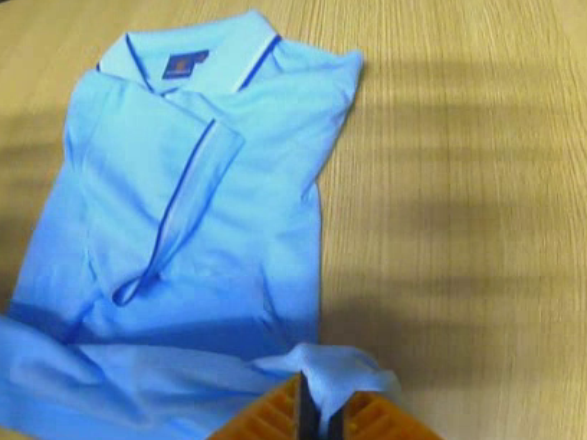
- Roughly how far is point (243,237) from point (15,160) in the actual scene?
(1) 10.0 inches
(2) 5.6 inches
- (1)
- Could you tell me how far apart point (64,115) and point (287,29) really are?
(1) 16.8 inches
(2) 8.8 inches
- (2)
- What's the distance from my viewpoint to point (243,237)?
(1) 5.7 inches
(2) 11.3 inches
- (2)
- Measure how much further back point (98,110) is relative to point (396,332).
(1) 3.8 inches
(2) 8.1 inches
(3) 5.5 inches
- (1)
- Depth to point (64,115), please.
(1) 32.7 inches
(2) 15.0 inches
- (2)
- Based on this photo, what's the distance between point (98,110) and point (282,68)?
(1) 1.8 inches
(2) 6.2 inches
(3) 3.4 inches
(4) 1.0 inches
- (2)
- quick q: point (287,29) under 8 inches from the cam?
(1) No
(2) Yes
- (1)
